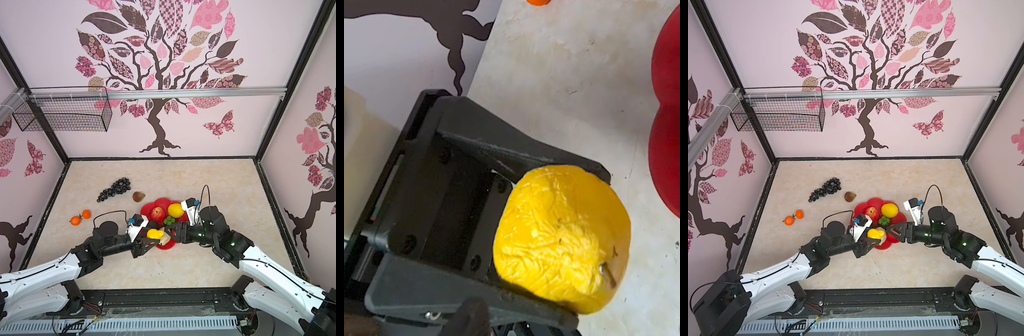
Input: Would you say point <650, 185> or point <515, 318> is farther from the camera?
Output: Point <650, 185>.
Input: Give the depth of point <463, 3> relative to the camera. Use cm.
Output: About 69.7 centimetres.
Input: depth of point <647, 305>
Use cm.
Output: About 31.5 centimetres.
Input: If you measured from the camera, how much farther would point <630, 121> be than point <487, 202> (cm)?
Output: About 13.3 centimetres.
